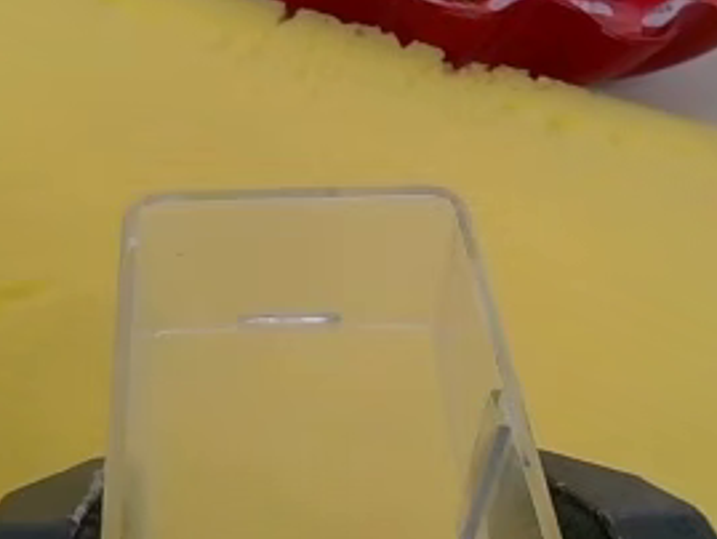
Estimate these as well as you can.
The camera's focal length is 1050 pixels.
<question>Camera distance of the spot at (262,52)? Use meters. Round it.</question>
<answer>about 0.29 m</answer>
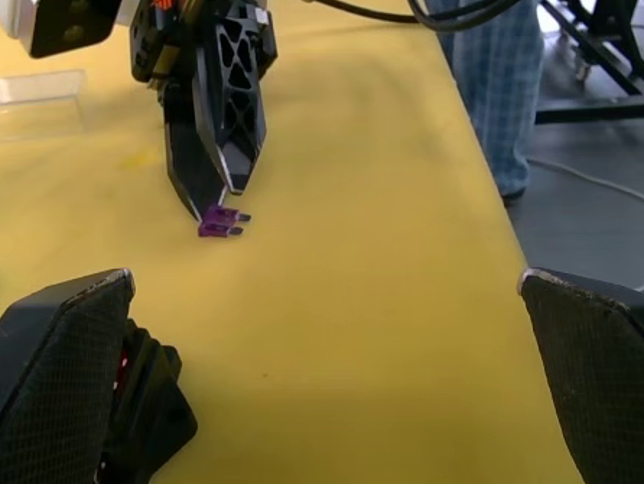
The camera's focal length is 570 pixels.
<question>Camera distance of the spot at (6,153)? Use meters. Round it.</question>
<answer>about 0.30 m</answer>
